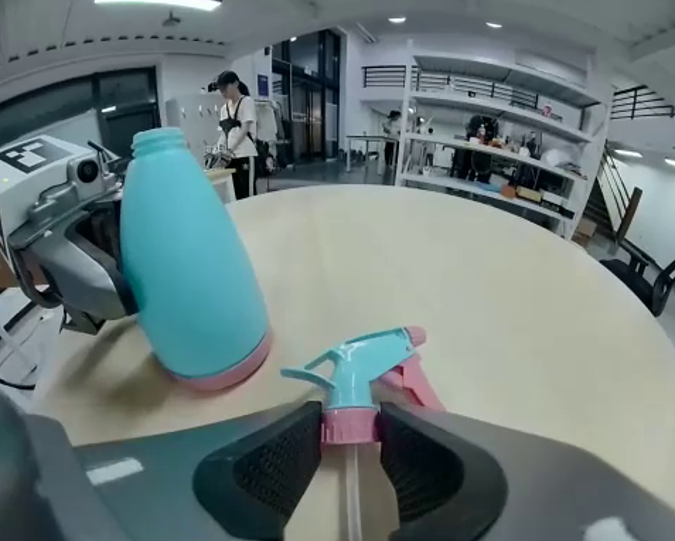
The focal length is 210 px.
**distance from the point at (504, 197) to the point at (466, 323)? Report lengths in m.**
2.29 meters

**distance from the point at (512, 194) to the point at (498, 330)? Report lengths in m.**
2.34 meters

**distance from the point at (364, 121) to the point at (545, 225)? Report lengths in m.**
5.54 meters

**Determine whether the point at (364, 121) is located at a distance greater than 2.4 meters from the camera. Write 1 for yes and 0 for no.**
1

